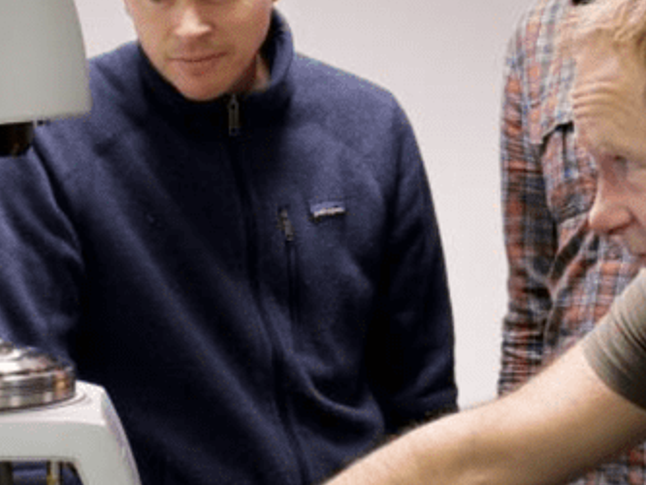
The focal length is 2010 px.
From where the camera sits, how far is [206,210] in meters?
2.25

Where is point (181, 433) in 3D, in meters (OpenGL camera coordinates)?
(-0.15, -0.21, -2.21)

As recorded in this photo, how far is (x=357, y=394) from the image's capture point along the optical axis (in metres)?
2.30

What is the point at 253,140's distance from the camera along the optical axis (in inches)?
90.2

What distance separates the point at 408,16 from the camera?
3.31 m

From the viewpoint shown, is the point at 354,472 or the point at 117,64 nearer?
the point at 354,472

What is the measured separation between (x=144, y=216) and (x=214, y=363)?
182 mm

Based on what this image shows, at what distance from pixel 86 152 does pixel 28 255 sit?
0.16 metres

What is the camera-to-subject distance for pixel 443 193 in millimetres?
3322

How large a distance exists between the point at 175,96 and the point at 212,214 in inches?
5.6

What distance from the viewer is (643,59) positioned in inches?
66.2

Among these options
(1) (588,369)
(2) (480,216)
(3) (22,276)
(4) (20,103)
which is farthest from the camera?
(2) (480,216)

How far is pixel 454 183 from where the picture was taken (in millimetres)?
3322

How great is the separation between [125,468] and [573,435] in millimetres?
538

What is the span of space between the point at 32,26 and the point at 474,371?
6.76ft

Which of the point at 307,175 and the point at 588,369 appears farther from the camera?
the point at 307,175

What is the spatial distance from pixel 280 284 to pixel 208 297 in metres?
0.08

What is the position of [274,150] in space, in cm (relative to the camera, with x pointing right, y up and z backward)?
(-5, 10, -229)

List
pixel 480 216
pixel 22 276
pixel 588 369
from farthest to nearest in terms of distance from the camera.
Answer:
pixel 480 216 > pixel 22 276 > pixel 588 369

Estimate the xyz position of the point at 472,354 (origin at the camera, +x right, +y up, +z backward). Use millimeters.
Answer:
(247, -185, -3337)

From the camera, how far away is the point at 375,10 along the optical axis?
3313 millimetres

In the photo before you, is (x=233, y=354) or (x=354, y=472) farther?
(x=233, y=354)

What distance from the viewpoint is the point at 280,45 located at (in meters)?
2.32
